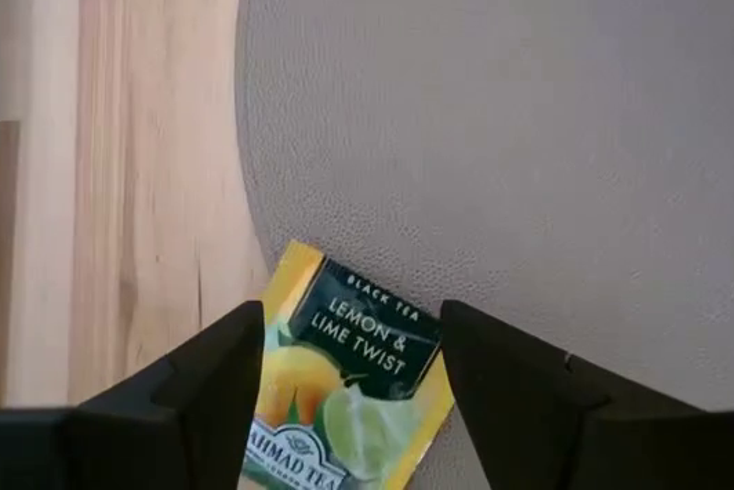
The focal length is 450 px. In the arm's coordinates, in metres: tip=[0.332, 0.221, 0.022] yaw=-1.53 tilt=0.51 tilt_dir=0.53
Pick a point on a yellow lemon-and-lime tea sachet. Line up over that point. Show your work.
Yellow lemon-and-lime tea sachet: pixel (344, 387)
Going straight down, the gripper lands at: (359, 321)
Offset right in the picture: about -0.004 m
Offset up in the picture: about -0.017 m
Picture right, in the arm's axes = (cos(yaw), sin(yaw)) = (cos(-1.53), sin(-1.53)) = (0.041, -0.999)
Picture up, in the arm's axes = (-sin(yaw), cos(yaw)) = (0.999, 0.041)
Move = offset right * picture right + offset up * picture up = -0.004 * (0.041, -0.999) + (-0.017) * (0.999, 0.041) = (-0.017, 0.003) m
Goal = tip + move = (0.332, 0.221) + (-0.017, 0.003) = (0.315, 0.224) m
Distance to move = sqrt((-0.017)^2 + 0.003^2) = 0.017 m
Lined up already (within 0.02 m)? 0.017 < 0.02, so yes
